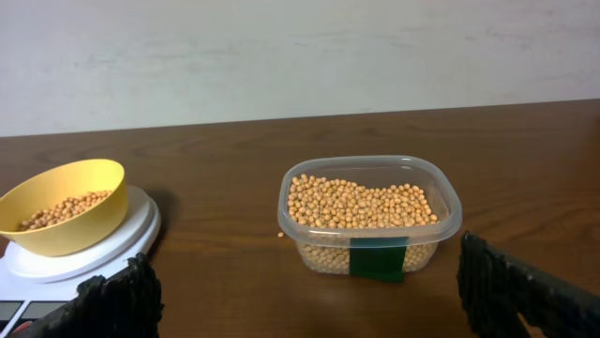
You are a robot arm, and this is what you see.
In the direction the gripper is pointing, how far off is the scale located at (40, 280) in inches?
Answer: 5.6 in
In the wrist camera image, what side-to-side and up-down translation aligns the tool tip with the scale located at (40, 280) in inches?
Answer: left 9.6 in; down 5.7 in
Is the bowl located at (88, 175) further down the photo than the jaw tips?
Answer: no
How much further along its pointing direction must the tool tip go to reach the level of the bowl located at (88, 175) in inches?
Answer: 9.7 in
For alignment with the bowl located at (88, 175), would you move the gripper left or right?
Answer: left
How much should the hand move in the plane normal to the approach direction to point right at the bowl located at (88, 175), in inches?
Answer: left 9.8 in; down 3.3 in
